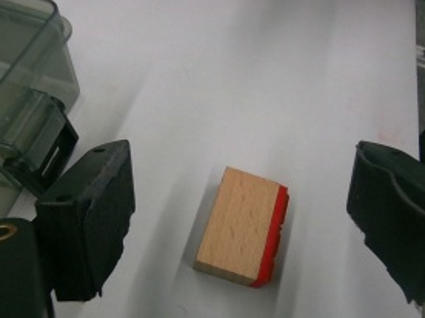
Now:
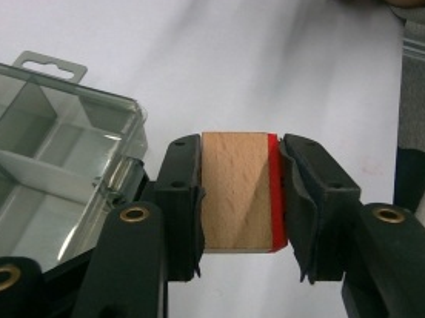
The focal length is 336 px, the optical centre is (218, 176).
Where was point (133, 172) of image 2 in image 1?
[42, 117]
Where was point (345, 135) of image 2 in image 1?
[354, 93]
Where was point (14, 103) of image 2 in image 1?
out of view
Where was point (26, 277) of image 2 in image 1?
on the gripper
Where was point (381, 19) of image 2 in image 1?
out of view
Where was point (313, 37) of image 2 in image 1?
out of view
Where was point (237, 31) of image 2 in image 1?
out of view
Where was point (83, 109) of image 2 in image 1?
out of view
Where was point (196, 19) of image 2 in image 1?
out of view
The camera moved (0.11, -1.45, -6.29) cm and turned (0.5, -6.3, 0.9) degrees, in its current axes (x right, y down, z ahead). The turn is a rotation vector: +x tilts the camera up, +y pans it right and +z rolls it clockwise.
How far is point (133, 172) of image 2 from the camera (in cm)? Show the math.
Match in image 1: (42, 117)
Lens distortion: small
Without the rotation = (42, 117) rotated by (-0.5, 6.3, -0.9) degrees = (86, 125)
Parallax in x = 86 - 133 = -47 px
Pixels from centre = 86 - 218 = -132 px
Depth = (focal length * move right - pixels from centre * move ahead) / parallax = (336 * 0.11 - (-132) * (-6.29)) / (-47) = (36.96 - 830.28) / (-47) = -793.32 / (-47) = 16.9 cm
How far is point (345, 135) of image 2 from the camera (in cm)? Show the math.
Match in image 1: (354, 93)
Lens distortion: small
Without the rotation = (354, 93) rotated by (-0.5, 6.3, -0.9) degrees = (397, 89)
Parallax in x = 397 - 345 = 52 px
Pixels from centre = 397 - 218 = 179 px
Depth = (focal length * move right - pixels from centre * move ahead) / parallax = (336 * 0.11 - 179 * (-6.29)) / 52 = (36.96 - (-1125.91)) / 52 = 1162.87 / 52 = 22.4 cm
